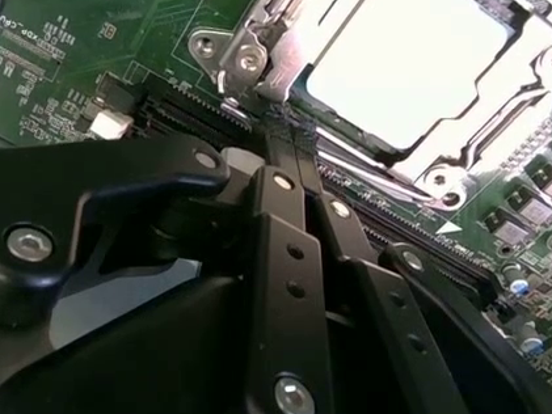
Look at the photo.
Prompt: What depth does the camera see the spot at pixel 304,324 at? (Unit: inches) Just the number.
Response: 3.0

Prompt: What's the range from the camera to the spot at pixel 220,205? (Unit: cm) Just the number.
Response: 10.8

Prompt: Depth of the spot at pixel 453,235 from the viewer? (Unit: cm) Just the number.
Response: 18.5

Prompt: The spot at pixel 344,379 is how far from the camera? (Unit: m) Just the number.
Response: 0.082

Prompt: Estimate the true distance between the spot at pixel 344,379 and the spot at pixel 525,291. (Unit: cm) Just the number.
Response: 14.2

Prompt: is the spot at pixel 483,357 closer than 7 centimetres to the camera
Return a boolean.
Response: False

